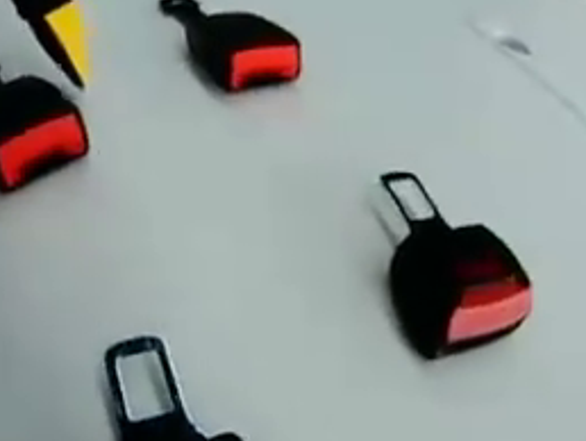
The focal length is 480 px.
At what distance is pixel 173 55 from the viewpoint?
30.0 cm

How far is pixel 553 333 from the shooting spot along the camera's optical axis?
0.638 ft

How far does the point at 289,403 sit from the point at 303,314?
36 mm

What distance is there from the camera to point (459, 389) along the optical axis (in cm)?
16.8

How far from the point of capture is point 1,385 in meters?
0.14

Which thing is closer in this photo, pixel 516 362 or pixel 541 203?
pixel 516 362

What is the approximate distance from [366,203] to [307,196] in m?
0.03

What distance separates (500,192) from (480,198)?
19 millimetres

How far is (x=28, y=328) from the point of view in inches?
6.08

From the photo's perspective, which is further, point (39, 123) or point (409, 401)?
point (39, 123)

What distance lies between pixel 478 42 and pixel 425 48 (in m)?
0.08

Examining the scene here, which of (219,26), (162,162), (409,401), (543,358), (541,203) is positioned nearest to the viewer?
(409,401)

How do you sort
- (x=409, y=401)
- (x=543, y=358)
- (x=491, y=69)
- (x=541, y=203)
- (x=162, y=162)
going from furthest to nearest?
(x=491, y=69) → (x=541, y=203) → (x=162, y=162) → (x=543, y=358) → (x=409, y=401)

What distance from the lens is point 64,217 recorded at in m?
0.19

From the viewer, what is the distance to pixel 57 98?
8.17 inches

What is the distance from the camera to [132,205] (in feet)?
0.67

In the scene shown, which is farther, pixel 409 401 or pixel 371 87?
pixel 371 87

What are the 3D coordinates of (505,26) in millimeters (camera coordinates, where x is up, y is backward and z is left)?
(212, -458, -242)

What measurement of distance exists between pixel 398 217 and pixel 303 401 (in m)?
0.10

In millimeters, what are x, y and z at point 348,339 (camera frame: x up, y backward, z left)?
(-43, -175, -22)

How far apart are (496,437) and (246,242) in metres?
0.13

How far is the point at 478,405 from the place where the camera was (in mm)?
165

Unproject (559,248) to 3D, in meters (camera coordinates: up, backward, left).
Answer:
(-0.009, -0.232, -0.147)
